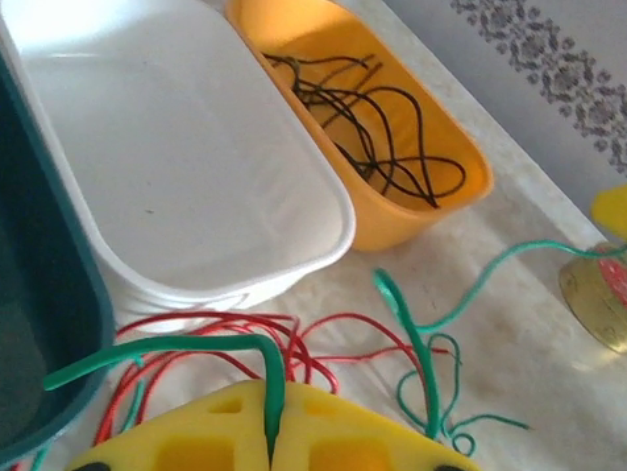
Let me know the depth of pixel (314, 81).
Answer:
19.8 in.
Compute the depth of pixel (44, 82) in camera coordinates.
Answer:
I'd estimate 13.1 in.
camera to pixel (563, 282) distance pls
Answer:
Pixel (563, 282) sits about 20.0 in away.
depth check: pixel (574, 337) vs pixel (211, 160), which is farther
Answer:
Pixel (574, 337) sits farther back.
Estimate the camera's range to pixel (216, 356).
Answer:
Its depth is about 11.4 in.
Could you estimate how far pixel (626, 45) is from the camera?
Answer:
24.3 in or so.
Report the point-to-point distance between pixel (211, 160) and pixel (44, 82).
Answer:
Somewhere around 4.9 in.
